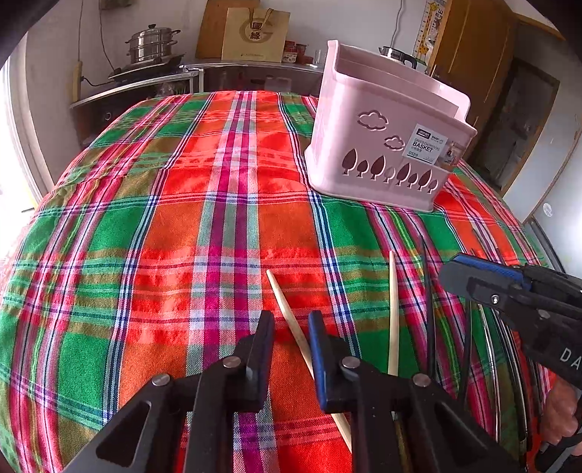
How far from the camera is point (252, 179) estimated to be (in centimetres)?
20.6

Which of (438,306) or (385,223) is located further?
(385,223)

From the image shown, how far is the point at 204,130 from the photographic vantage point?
0.277 meters

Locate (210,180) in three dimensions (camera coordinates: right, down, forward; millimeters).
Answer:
(-72, -52, 198)

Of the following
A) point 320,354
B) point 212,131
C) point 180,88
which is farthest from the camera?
point 180,88

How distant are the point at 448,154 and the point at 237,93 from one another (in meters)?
0.421

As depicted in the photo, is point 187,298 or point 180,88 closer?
point 187,298

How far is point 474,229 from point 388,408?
273 millimetres

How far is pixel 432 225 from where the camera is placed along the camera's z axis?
0.211 metres

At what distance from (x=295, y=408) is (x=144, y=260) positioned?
0.427 ft

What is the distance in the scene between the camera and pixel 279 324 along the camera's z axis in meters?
0.124

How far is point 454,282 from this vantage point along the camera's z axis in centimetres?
10.8

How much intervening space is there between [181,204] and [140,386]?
0.136m

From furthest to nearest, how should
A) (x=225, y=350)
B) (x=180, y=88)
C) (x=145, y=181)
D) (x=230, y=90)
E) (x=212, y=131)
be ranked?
(x=230, y=90)
(x=180, y=88)
(x=212, y=131)
(x=145, y=181)
(x=225, y=350)

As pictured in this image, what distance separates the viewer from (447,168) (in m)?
0.190

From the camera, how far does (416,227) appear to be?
7.92 inches

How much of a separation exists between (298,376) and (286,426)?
29 mm

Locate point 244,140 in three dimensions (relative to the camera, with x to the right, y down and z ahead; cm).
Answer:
(-5.5, -11.6, 25.9)

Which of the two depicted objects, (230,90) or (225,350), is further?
(230,90)

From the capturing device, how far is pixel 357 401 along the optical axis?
0.187ft

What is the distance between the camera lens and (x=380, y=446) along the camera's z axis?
1.47 inches

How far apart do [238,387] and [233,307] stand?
0.064 metres

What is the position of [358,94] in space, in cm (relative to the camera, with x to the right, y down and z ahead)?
(5.0, -10.8, 14.6)
